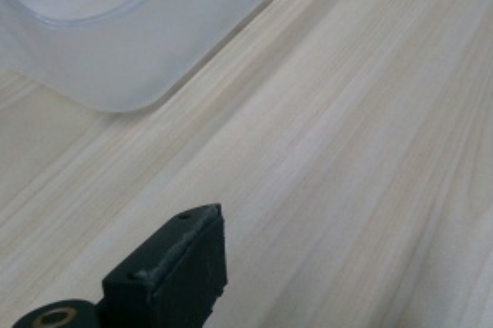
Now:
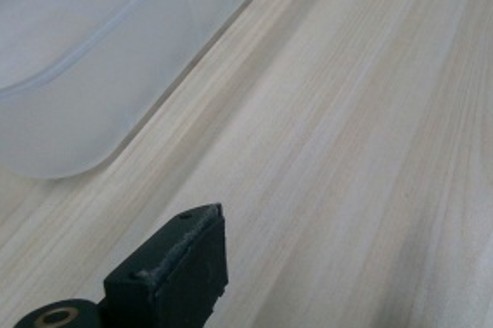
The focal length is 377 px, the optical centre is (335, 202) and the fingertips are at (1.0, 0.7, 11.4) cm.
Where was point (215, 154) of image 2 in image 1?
[250, 107]
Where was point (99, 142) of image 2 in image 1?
[153, 83]
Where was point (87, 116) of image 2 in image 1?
[146, 56]
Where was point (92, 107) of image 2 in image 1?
[151, 49]
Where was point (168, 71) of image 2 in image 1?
[216, 31]
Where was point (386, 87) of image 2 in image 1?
[410, 62]
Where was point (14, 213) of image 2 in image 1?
[78, 139]
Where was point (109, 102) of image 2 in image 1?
[165, 48]
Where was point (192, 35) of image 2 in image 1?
[239, 2]
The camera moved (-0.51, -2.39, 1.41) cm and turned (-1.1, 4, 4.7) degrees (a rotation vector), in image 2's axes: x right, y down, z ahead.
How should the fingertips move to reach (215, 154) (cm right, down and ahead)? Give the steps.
In image 1: (250, 107)
Lens distortion: small
With the camera's turn undone = (250, 107) rotated by (1.1, -4, -4.7) degrees = (213, 106)
Shift in y = 106 - 154 = -48 px
Pixels from centre = 106 - 202 = -96 px
Depth = (focal length * move down - pixels from centre * move ahead) / shift = (377 * (-2.39) - (-96) * 1.41) / (-48) = (-901.03 - (-135.36)) / (-48) = -765.67 / (-48) = 16.0 cm
Right of the camera = (x - centre x) * depth / focal length = (215 - 335) * 16.0 / 377 = -5.1 cm
Down from the camera = (y - centre y) * depth / focal length = (154 - 202) * 16.0 / 377 = -2.0 cm
Offset = (right, down, depth) - fingertips = (-5.1, -2.0, 16.0) - (1.0, 0.7, 11.4) = (-6.1, -2.7, 4.6) cm
Between the fingers? no
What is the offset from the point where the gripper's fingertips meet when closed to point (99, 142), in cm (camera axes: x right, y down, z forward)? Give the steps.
In image 1: (153, 83)
Lens distortion: small
With the camera's turn undone = (153, 83) rotated by (1.1, -4, -4.7) degrees = (108, 87)
Shift in y = 87 - 142 = -55 px
Pixels from centre = 87 - 202 = -115 px
Depth = (focal length * move down - pixels from centre * move ahead) / shift = (377 * (-2.39) - (-115) * 1.41) / (-55) = (-901.03 - (-162.15)) / (-55) = -738.88 / (-55) = 13.4 cm
Right of the camera = (x - centre x) * depth / focal length = (99 - 335) * 13.4 / 377 = -8.4 cm
Down from the camera = (y - centre y) * depth / focal length = (142 - 202) * 13.4 / 377 = -2.1 cm
Offset = (right, down, depth) - fingertips = (-8.4, -2.1, 13.4) - (1.0, 0.7, 11.4) = (-9.4, -2.8, 2.0) cm
Between the fingers? no
